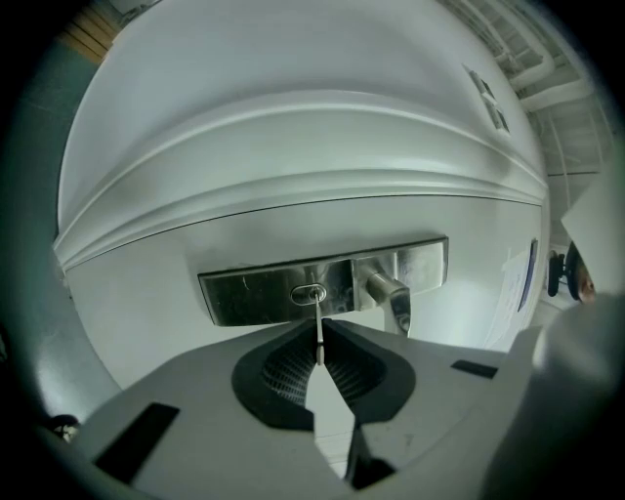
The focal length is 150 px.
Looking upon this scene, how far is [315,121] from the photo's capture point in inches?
4.47

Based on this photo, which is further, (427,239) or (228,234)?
(427,239)

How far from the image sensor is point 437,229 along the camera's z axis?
0.542 ft

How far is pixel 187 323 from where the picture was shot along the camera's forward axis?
159 millimetres

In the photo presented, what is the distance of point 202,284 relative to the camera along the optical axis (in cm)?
14.2

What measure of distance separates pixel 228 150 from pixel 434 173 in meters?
0.239

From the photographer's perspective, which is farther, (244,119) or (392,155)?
(392,155)

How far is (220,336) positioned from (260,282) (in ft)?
0.383

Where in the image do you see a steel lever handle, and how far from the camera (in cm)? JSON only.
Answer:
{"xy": [393, 294], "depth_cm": 10.9}

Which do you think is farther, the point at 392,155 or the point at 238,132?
the point at 392,155

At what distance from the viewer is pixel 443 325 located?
19.9 centimetres

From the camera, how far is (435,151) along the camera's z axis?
0.133 meters

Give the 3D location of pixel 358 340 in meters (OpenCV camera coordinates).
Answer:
(0.024, 0.050, 0.070)

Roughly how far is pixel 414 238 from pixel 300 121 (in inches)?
7.10

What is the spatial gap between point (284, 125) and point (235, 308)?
19.3 cm

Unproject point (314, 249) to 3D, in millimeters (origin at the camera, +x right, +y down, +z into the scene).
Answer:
(0, 1, 152)

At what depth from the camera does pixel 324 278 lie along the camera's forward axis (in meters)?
0.149

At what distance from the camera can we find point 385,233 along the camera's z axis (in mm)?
158

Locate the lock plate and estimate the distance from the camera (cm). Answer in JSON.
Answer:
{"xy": [248, 296], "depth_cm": 14.4}
